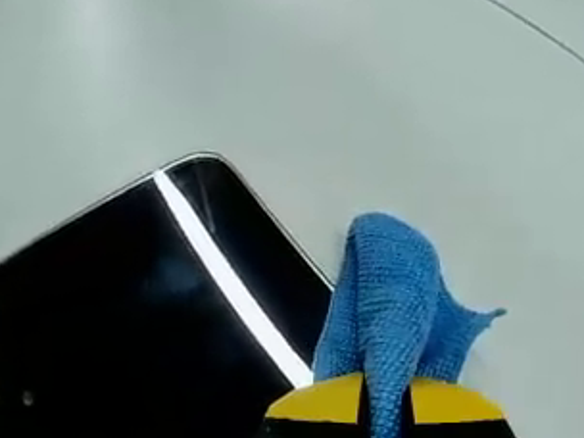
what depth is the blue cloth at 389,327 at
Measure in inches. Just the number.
4.2

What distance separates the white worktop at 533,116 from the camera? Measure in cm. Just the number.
21.8

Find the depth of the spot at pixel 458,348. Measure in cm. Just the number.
11.3

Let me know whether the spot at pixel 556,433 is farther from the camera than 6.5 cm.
Yes.

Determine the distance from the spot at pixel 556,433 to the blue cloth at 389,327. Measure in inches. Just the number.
3.4

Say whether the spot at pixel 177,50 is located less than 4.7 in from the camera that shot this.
No.

